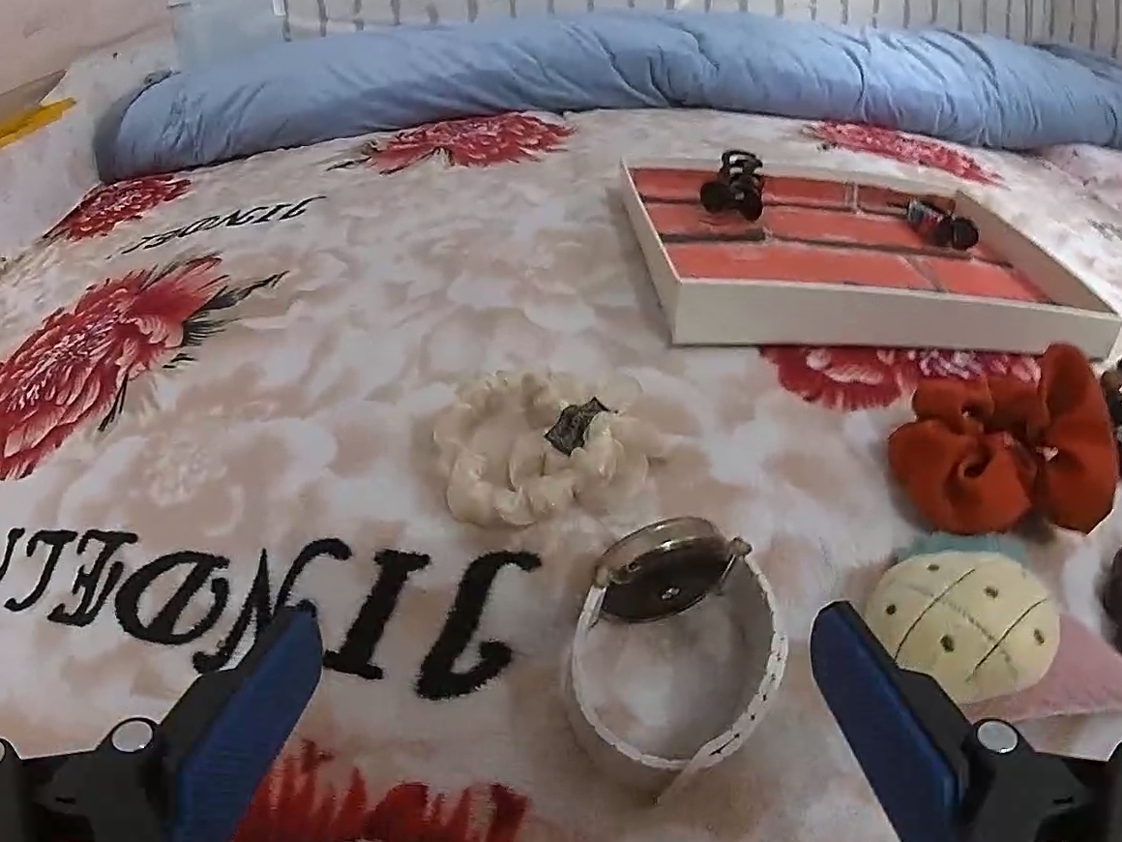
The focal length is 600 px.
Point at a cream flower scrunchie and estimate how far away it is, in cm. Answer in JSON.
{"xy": [540, 448], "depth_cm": 21.1}
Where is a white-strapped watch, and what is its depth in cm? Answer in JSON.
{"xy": [675, 651], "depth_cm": 16.7}
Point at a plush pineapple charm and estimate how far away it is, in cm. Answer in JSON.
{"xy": [965, 627], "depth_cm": 12.2}
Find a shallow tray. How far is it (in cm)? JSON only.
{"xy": [873, 322], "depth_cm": 27.0}
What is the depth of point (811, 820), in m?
0.122
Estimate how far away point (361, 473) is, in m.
0.225
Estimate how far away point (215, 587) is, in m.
0.186
